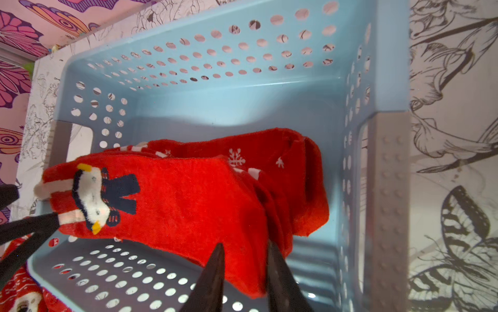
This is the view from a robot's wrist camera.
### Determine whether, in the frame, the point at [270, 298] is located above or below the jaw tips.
below

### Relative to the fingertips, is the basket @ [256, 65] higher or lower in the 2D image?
higher

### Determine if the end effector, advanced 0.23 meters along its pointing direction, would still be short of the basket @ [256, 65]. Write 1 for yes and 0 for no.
0

